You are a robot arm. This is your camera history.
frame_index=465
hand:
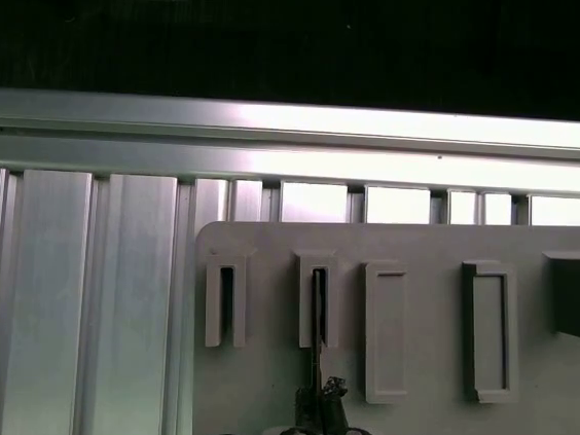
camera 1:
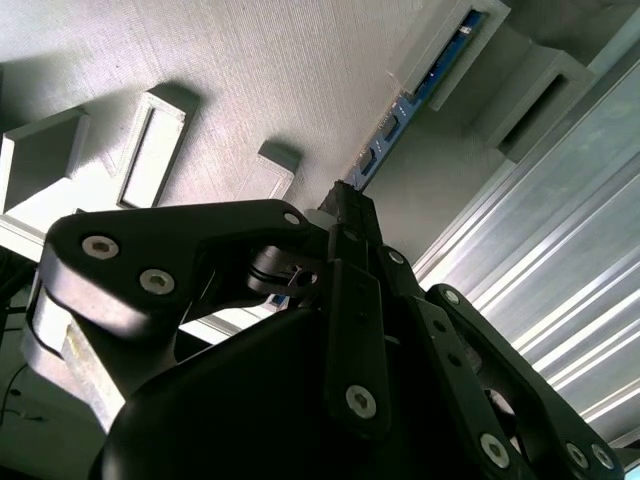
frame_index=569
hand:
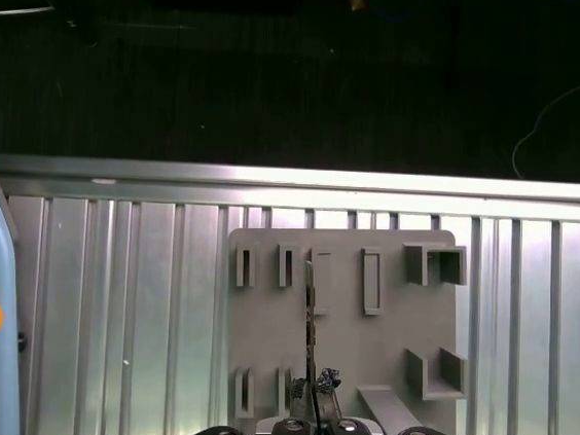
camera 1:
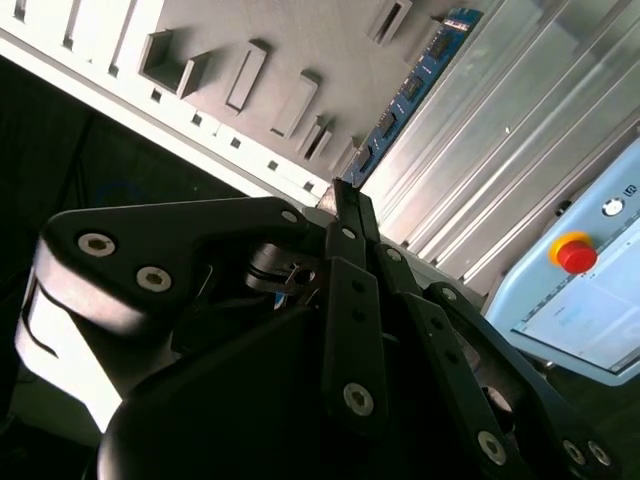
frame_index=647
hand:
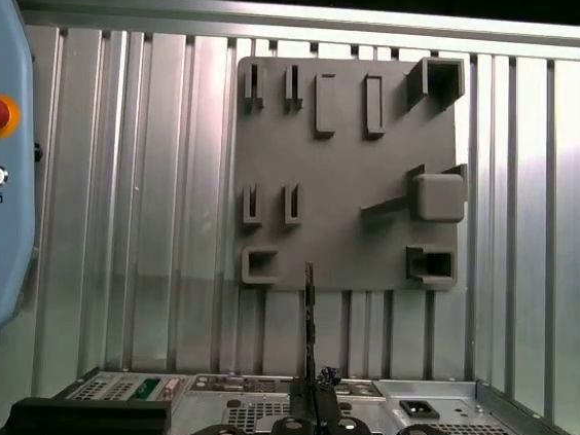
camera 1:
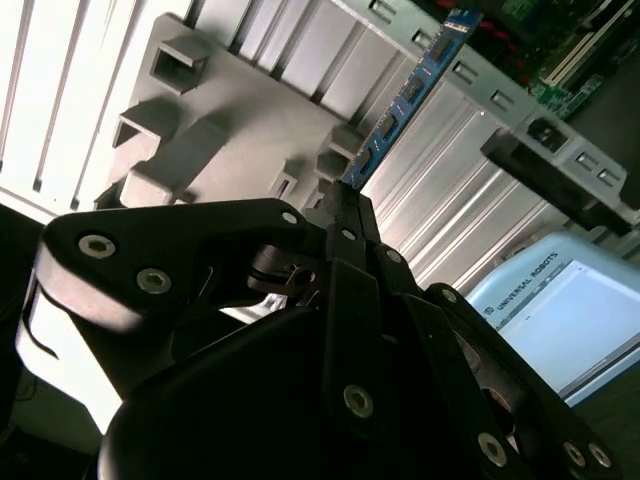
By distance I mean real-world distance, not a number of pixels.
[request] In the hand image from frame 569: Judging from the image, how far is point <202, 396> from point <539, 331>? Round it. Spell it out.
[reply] thirty-two centimetres
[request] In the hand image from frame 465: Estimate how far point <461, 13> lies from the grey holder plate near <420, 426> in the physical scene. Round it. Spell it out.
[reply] one hundred eleven centimetres
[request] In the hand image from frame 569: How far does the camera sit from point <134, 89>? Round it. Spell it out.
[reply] one hundred fifteen centimetres
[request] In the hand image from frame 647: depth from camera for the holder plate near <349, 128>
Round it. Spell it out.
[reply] thirty-eight centimetres
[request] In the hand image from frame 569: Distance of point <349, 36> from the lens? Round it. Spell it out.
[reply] one hundred twenty-one centimetres
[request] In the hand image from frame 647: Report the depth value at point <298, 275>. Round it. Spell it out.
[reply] thirty-seven centimetres
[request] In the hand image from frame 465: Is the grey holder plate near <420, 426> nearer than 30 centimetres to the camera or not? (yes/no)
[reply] yes
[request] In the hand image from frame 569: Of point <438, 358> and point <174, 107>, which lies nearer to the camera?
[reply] point <438, 358>
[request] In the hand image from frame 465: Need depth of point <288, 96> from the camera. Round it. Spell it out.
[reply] ninety-nine centimetres
